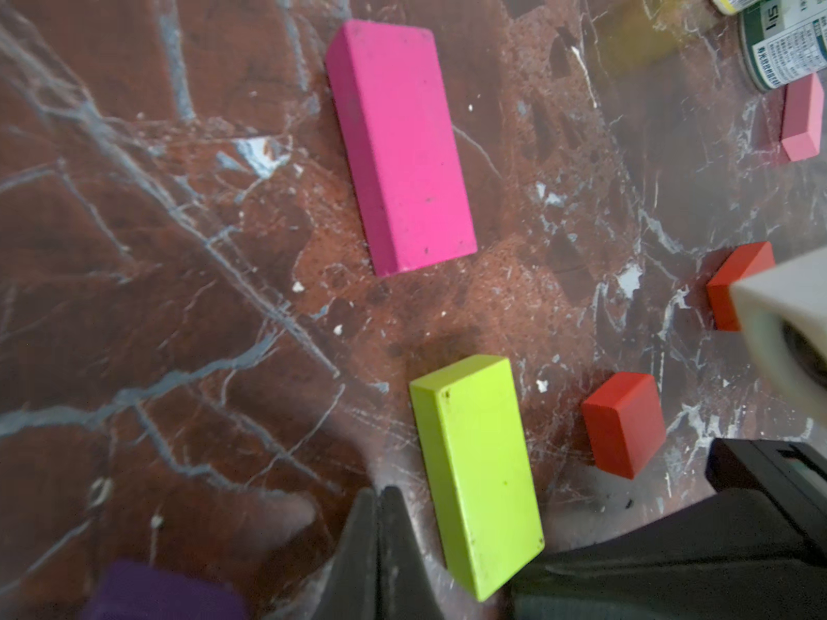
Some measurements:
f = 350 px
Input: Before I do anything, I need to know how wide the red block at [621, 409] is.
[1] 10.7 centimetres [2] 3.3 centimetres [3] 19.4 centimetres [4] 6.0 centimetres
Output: [2] 3.3 centimetres
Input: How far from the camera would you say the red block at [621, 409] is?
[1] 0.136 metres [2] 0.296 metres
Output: [1] 0.136 metres
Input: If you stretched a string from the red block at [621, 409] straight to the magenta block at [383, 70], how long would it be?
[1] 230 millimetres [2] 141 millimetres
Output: [2] 141 millimetres
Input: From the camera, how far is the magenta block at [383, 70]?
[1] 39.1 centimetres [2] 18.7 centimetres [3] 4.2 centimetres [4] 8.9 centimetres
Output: [4] 8.9 centimetres
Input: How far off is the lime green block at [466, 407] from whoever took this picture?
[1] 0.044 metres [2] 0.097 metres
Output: [2] 0.097 metres
